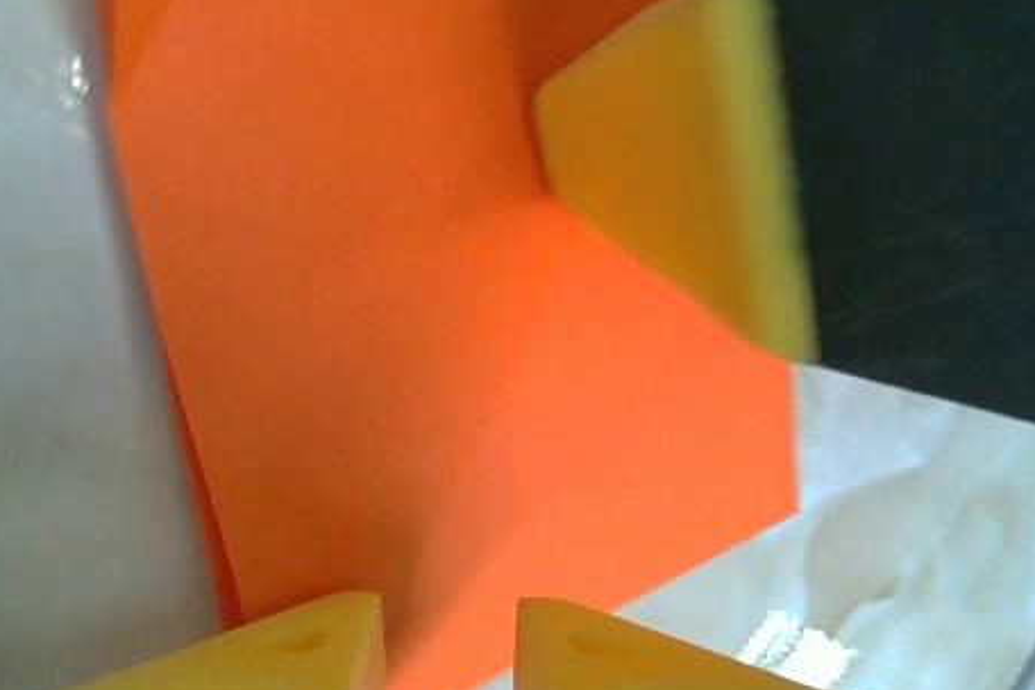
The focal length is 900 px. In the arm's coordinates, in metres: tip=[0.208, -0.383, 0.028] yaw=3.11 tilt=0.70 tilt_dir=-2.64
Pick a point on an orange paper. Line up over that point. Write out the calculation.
Orange paper: at (455, 411)
Spot straight below the gripper: (393, 599)
Offset right in the image ≈ 0.008 m
Offset up in the image ≈ 0.021 m
Image right, in the arm's axes = (cos(yaw), sin(yaw)) = (cos(3.11), sin(3.11)) = (-1.000, 0.032)
Image up, in the arm's axes = (-sin(yaw), cos(yaw)) = (-0.032, -1.000)
Move = offset right × image right + offset up × image up = 0.008 × (-1.000, 0.032) + 0.021 × (-0.032, -1.000) = (-0.009, -0.021) m
Target = tip + move = (0.208, -0.383) + (-0.009, -0.021) = (0.199, -0.404) m
Length of the move = √((-0.009)² + (-0.021)²) = 0.023 m
Lined up before the move (within 0.02 m)? 0.023 ≥ 0.02, so no
